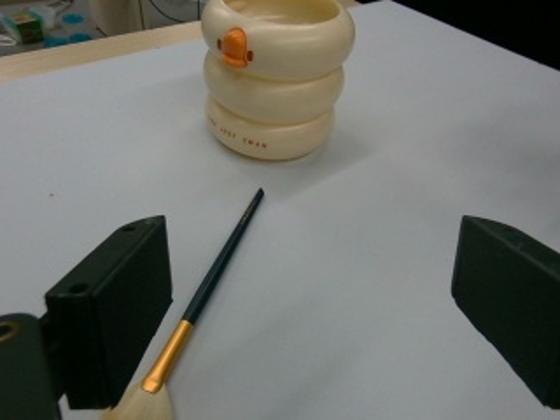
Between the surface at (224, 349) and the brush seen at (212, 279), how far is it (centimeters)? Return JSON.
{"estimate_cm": 3.8}
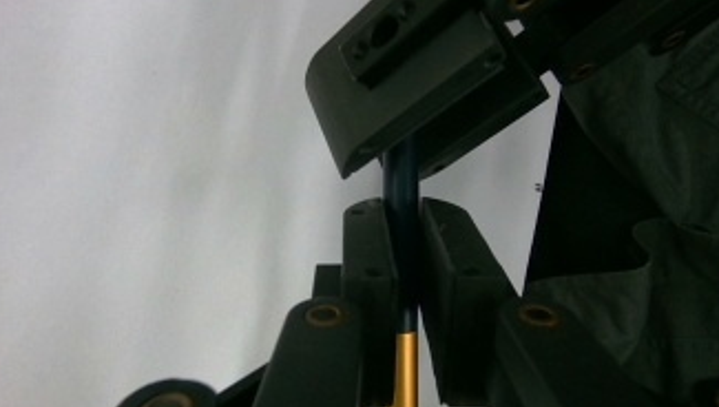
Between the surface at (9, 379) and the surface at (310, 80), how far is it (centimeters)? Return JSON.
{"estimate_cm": 12.5}
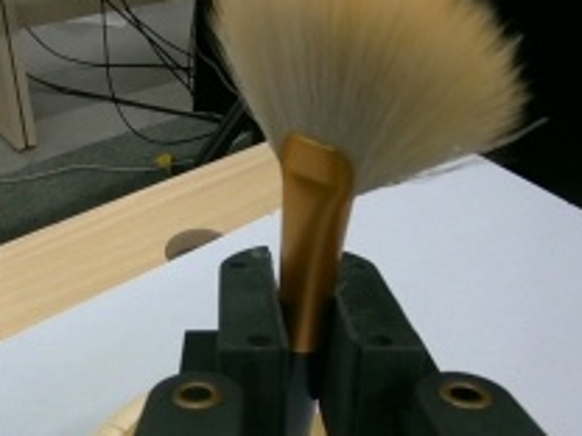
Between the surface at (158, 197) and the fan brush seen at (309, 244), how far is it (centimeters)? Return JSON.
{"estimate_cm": 38.6}
